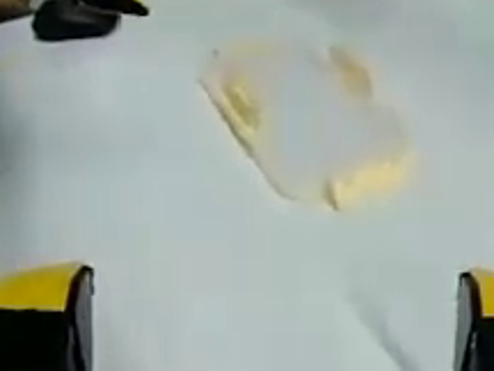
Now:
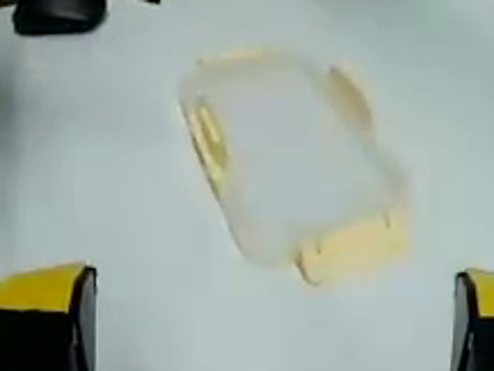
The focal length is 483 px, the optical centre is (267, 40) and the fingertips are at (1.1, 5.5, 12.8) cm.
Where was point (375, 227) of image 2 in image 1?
[387, 168]
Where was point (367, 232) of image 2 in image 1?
[381, 172]
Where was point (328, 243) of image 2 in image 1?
[352, 176]
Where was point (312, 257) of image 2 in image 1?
[341, 188]
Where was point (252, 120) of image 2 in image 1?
[274, 89]
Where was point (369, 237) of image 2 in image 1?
[383, 175]
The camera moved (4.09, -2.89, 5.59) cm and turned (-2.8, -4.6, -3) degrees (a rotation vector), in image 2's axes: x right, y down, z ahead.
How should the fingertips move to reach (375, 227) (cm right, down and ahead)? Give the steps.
Same point in image 1: (387, 168)
Lens distortion: too large to triangulate
Depth ≈ 24.1 cm
Right of the camera ≈ 5.8 cm
Down from the camera ≈ 10.0 cm
Offset = (right, down, depth) − fingertips = (5.8, 10.0, 24.1) − (1.1, 5.5, 12.8) = (4.7, 4.5, 11.3) cm
Between the fingers? no
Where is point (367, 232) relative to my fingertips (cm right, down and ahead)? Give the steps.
Same point in image 1: (381, 172)
Lens distortion: too large to triangulate
Depth ≈ 23.7 cm
Right of the camera ≈ 5.2 cm
Down from the camera ≈ 10.1 cm
Offset = (right, down, depth) − fingertips = (5.2, 10.1, 23.7) − (1.1, 5.5, 12.8) = (4.1, 4.6, 10.9) cm
Between the fingers? no
